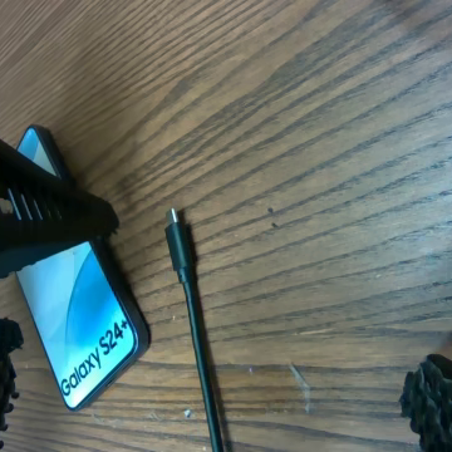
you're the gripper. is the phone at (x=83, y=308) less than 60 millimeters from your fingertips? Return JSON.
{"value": false}
